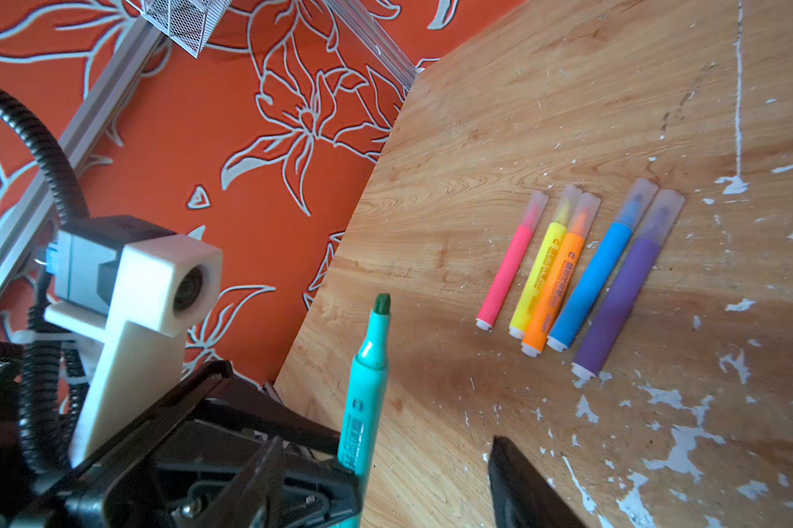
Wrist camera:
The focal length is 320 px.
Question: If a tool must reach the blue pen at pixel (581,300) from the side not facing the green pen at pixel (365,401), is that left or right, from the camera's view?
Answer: Right.

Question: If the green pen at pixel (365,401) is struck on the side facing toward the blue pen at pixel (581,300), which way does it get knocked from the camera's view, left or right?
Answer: Left.

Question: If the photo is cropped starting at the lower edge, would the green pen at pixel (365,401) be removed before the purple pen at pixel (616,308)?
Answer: Yes.

